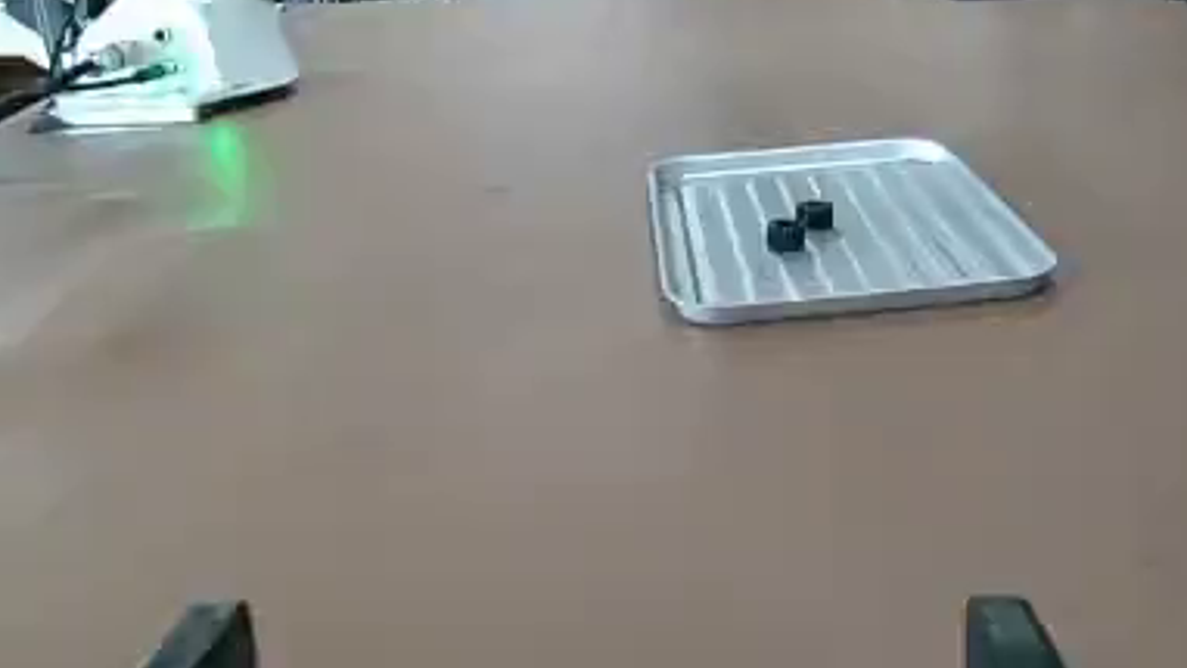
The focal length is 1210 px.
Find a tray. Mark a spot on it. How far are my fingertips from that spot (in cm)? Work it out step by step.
Where the fingertips would meet: pixel (621, 604), depth ~ 15.6 cm
Tray: pixel (927, 237), depth ~ 66.7 cm
Ahead = object depth - fingertip depth = 66.7 - 15.6 = 51.1 cm
Right of the fingertips ~ 14.1 cm
Down from the fingertips ~ -2.4 cm
Distance = sqrt(ahead**2 + right**2 + down**2) = sqrt(51.1**2 + 14.1**2 + (-2.4)**2) = 53.1 cm
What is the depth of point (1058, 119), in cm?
89.5
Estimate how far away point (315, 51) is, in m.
1.405
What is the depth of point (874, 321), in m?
0.579
